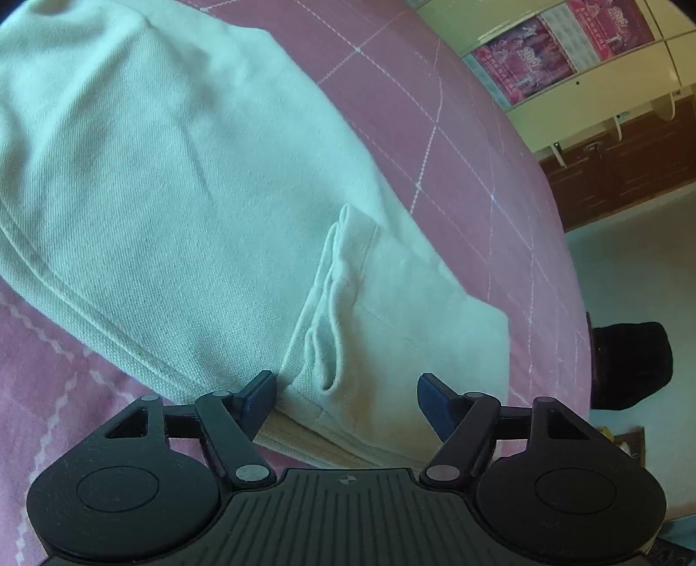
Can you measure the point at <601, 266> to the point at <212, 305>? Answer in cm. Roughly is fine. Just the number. 300
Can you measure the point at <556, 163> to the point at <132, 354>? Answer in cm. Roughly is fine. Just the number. 284
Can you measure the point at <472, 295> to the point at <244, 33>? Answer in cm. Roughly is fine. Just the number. 34
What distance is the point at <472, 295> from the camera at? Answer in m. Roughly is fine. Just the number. 0.34
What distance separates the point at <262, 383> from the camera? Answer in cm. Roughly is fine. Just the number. 12
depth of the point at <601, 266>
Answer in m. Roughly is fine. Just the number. 2.14
